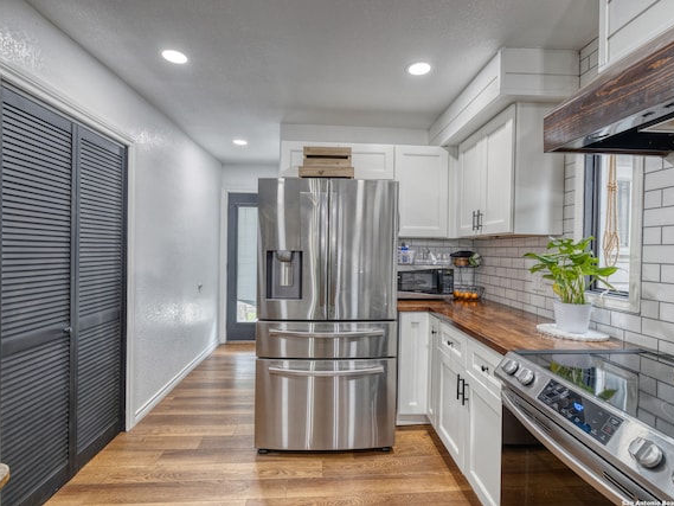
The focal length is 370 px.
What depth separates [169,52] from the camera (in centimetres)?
216

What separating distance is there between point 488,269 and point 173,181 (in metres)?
2.85

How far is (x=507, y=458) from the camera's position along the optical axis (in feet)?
4.41

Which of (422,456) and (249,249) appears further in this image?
(249,249)

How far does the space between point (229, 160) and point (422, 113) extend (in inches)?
110

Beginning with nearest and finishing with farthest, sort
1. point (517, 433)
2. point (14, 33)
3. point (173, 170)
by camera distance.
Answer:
point (517, 433) → point (14, 33) → point (173, 170)

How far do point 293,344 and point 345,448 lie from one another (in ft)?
2.44

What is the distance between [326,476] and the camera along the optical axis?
218 centimetres

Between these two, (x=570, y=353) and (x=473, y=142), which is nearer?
(x=570, y=353)

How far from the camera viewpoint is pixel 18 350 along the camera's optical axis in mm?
1713

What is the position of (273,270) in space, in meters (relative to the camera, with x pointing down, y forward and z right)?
(0.11, 2.41, -0.41)

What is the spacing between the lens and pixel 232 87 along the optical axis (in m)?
2.59

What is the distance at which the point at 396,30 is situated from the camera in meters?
1.90

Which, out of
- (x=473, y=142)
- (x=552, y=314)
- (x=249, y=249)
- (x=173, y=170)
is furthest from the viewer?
(x=249, y=249)

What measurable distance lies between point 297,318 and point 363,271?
508mm

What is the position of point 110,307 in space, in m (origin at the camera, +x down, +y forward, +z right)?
(0.36, 2.50, -1.49)

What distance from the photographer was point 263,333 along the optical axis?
2.38 m

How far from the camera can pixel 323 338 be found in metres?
2.35

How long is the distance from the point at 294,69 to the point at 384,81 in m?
0.59

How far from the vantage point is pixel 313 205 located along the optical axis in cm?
237

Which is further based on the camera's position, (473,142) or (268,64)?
(473,142)

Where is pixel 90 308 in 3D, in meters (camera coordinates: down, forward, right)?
(0.33, 2.28, -1.47)

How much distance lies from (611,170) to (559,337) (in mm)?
908
